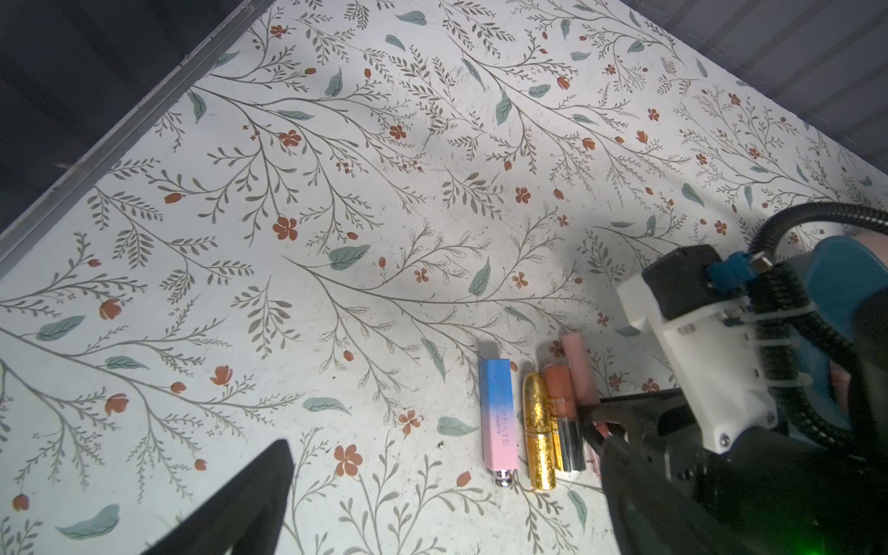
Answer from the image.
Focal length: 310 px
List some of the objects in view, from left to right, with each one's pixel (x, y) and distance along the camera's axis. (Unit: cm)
1. pink cosmetic tube: [499, 434]; 21.8 cm
2. gold lipstick tube: [539, 442]; 22.4 cm

